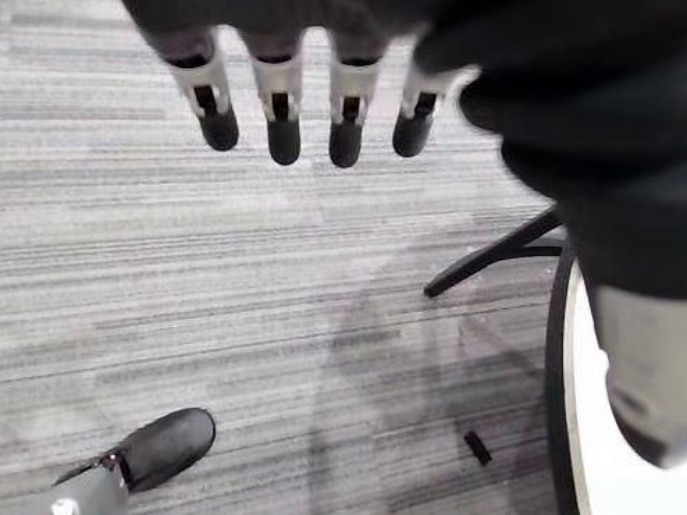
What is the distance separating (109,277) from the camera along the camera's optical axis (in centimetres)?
54.8

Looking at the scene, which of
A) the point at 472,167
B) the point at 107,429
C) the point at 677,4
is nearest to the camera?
the point at 677,4

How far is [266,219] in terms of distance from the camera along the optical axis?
2.077 feet

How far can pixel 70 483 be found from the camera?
33.9cm

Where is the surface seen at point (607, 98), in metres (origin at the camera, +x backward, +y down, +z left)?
(-0.064, -0.024, -0.039)

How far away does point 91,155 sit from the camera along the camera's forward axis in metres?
0.599

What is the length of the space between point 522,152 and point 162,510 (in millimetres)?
558

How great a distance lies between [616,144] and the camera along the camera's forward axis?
68 millimetres

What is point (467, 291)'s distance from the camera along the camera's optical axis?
0.665 meters

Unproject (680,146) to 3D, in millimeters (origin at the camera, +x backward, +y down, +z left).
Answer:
(-65, -16, -50)

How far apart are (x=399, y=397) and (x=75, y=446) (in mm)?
403

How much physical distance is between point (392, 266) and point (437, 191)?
0.537ft

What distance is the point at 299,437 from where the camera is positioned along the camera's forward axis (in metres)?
0.541

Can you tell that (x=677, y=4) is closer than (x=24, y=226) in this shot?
Yes

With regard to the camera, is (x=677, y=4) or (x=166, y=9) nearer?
(x=677, y=4)

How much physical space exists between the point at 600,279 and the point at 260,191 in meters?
0.592

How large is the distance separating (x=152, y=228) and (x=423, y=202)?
423 mm

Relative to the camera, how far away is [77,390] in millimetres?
497

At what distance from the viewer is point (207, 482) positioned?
50.1 cm

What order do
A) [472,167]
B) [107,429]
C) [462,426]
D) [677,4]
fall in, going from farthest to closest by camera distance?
[472,167] > [462,426] > [107,429] > [677,4]

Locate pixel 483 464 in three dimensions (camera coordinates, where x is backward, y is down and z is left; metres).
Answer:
(-0.577, 0.278, -0.188)

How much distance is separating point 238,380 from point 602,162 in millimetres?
536
